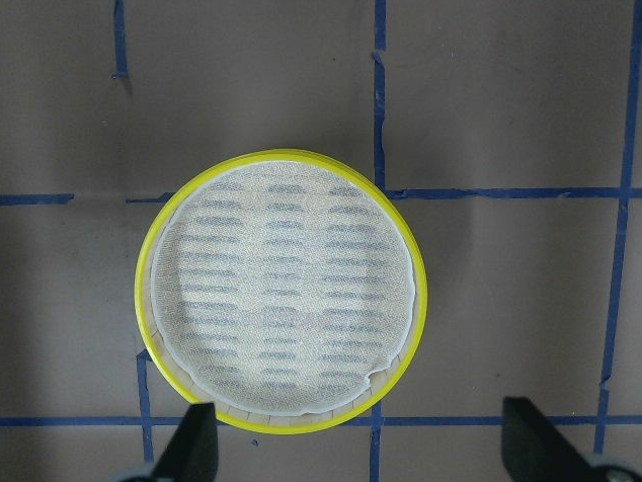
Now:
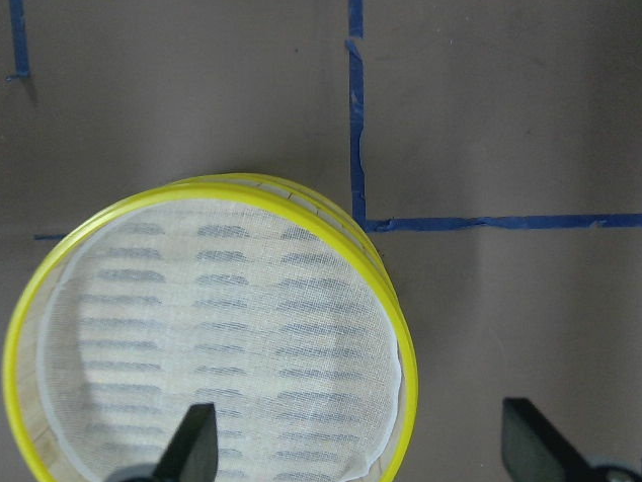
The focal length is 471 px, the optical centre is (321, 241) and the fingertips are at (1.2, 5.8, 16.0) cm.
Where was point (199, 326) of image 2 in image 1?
[268, 259]
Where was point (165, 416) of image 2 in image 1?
[240, 327]
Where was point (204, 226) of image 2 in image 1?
[273, 185]
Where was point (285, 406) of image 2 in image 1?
[329, 319]
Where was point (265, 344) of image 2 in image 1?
[316, 273]
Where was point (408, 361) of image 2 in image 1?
[421, 283]
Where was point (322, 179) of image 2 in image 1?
[352, 158]
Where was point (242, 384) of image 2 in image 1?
[298, 302]
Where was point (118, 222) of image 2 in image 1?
[212, 180]
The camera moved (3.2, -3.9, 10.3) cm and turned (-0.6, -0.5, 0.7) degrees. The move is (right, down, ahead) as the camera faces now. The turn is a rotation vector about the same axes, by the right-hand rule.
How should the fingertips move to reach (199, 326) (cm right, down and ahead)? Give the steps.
In image 1: (268, 259)
Lens distortion: small
With the camera's turn undone = (268, 259) rotated by (0.6, 0.5, -0.7) degrees = (272, 255)
Shift in x = 272 - 199 = 73 px
Pixels from centre = 272 - 321 = -49 px
Depth = (focal length * move right - pixels from centre * move ahead) / shift = (471 * 3.2 - (-49) * 10.3) / 73 = (1507.2 - (-504.7)) / 73 = 2011.9 / 73 = 27.6 cm
Right of the camera = (x - centre x) * depth / focal length = (199 - 321) * 27.6 / 471 = -7.1 cm
Down from the camera = (y - centre y) * depth / focal length = (326 - 241) * 27.6 / 471 = 5.0 cm
From the fingertips = (right, down, depth) - fingertips = (-7.1, 5.0, 27.6) - (1.2, 5.8, 16.0) = (-8.3, -0.8, 11.6) cm
Between the fingers? no
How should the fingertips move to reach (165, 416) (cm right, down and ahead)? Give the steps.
In image 1: (240, 327)
Lens distortion: small
With the camera's turn undone = (240, 327) rotated by (0.6, 0.5, -0.7) degrees = (245, 323)
Shift in y = 323 - 416 = -93 px
Pixels from centre = 323 - 241 = 82 px
Depth = (focal length * move down - pixels from centre * move ahead) / shift = (471 * (-3.9) - 82 * 10.3) / (-93) = (-1836.9 - 844.6) / (-93) = -2681.5 / (-93) = 28.8 cm
Right of the camera = (x - centre x) * depth / focal length = (165 - 321) * 28.8 / 471 = -9.5 cm
Down from the camera = (y - centre y) * depth / focal length = (416 - 241) * 28.8 / 471 = 10.7 cm
From the fingertips = (right, down, depth) - fingertips = (-9.5, 10.7, 28.8) - (1.2, 5.8, 16.0) = (-10.7, 4.9, 12.8) cm
Between the fingers? no
